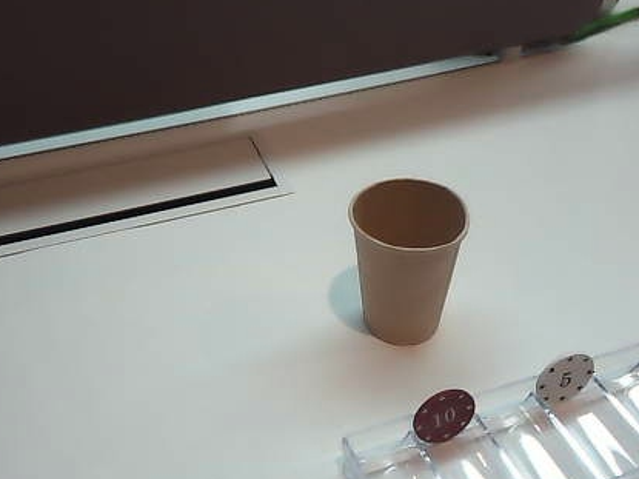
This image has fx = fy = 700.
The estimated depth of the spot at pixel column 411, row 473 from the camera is 39.5 cm.
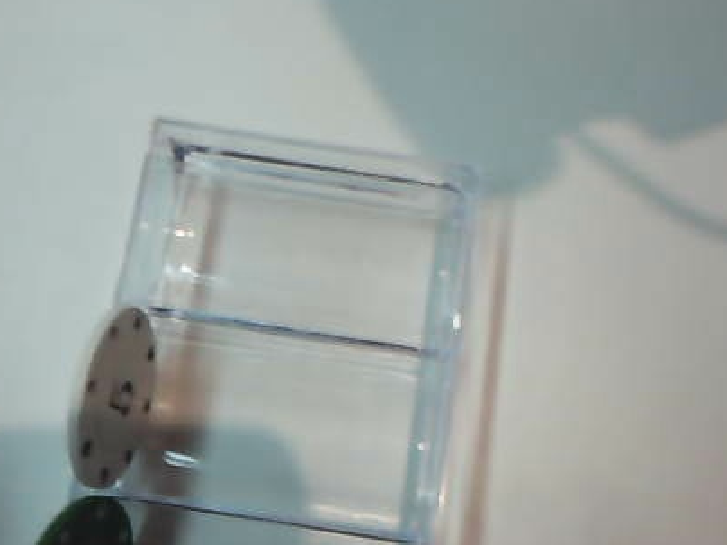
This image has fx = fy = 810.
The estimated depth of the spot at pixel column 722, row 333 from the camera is 20.2 cm.
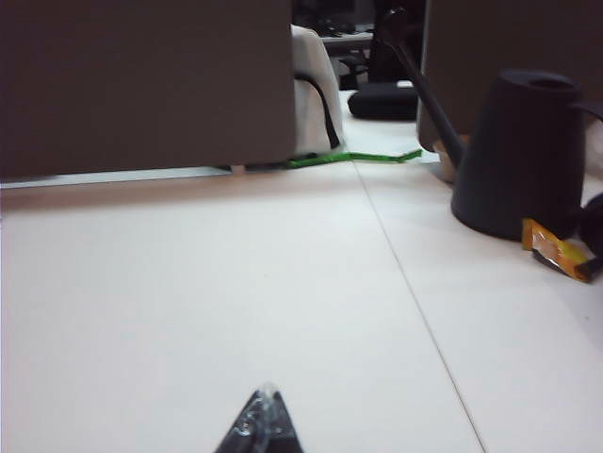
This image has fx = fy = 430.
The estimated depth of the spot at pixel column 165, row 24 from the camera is 59.8 cm.
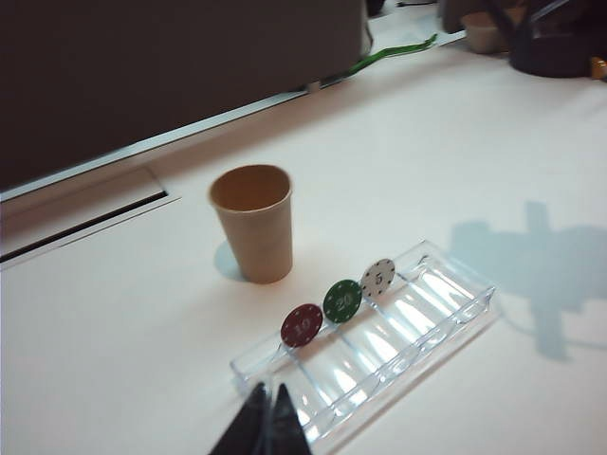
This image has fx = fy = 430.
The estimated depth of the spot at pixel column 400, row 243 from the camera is 43.1 cm.
